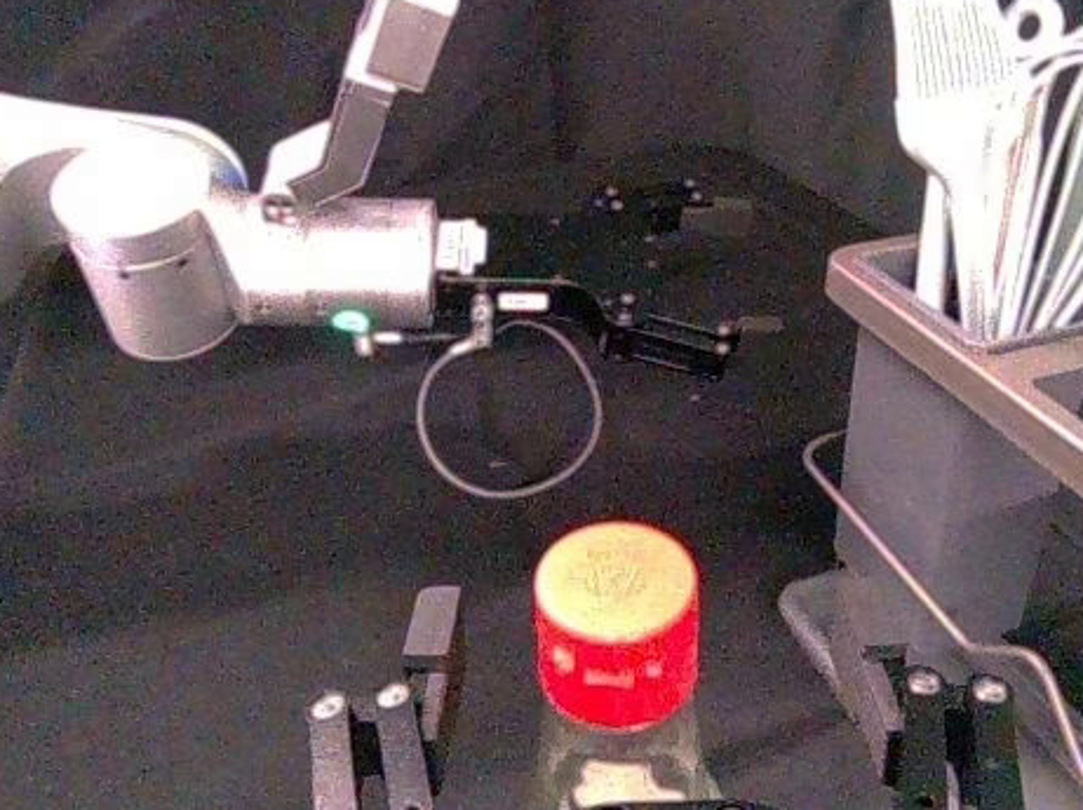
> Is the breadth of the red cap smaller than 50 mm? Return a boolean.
True
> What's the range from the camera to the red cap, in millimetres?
161
